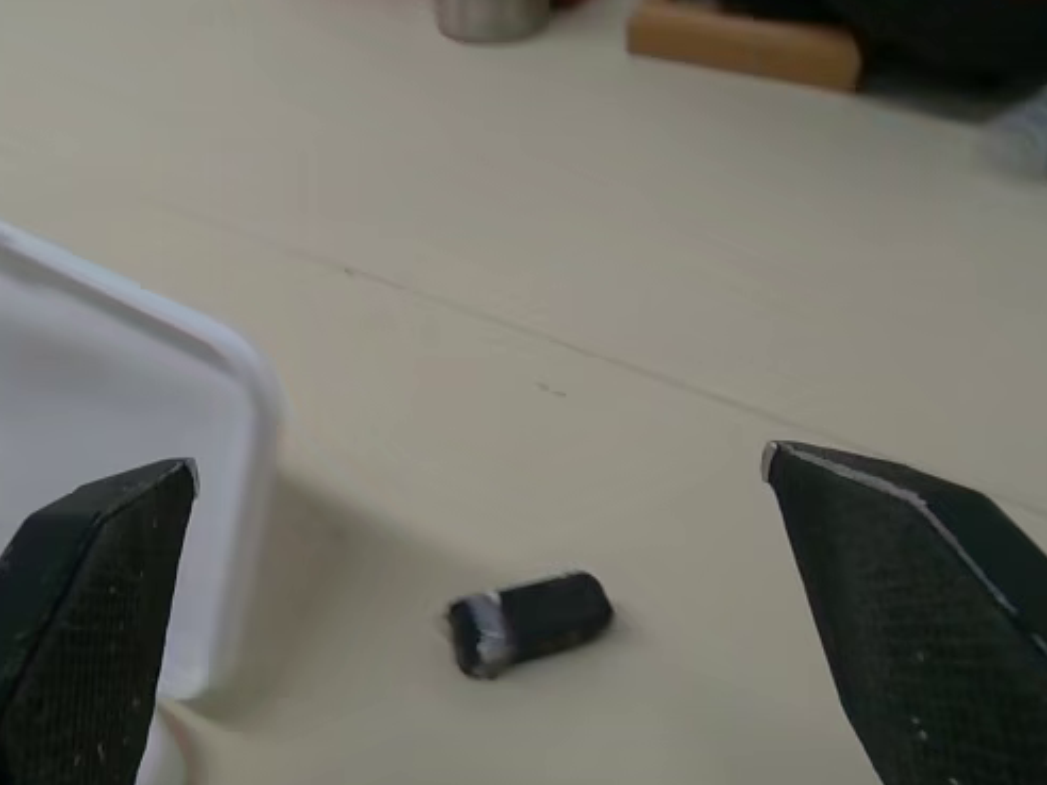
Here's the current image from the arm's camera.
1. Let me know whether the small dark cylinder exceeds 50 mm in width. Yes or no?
No
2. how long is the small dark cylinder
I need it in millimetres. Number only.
42
